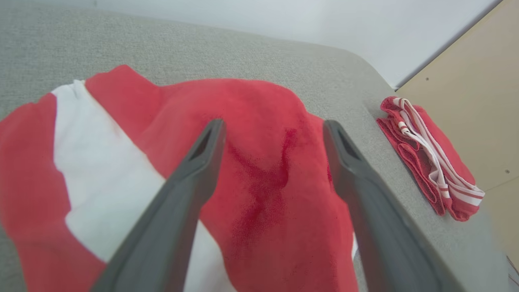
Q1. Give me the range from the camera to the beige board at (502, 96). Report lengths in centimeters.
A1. roughly 80.3 centimeters

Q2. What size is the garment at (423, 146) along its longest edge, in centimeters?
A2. roughly 18.3 centimeters

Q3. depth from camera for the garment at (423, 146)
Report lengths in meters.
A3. roughly 0.331 meters

